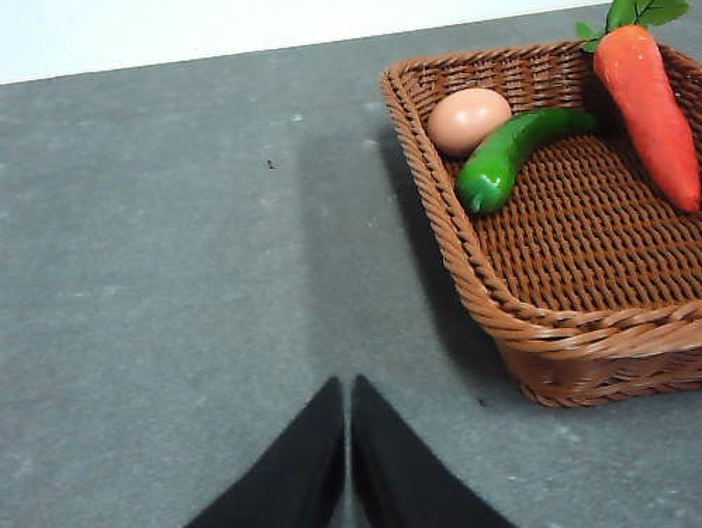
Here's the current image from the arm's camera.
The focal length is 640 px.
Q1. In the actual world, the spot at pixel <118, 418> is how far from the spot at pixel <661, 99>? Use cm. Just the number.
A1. 34.8

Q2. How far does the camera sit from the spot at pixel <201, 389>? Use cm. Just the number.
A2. 29.4

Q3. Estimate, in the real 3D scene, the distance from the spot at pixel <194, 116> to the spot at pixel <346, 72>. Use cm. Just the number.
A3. 15.6

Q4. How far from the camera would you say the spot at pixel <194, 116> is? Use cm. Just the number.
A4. 55.5

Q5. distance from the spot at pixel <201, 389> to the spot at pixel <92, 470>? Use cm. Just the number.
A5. 5.5

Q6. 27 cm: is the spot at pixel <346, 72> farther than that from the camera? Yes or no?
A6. yes

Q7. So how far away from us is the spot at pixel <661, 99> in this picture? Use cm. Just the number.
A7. 38.3

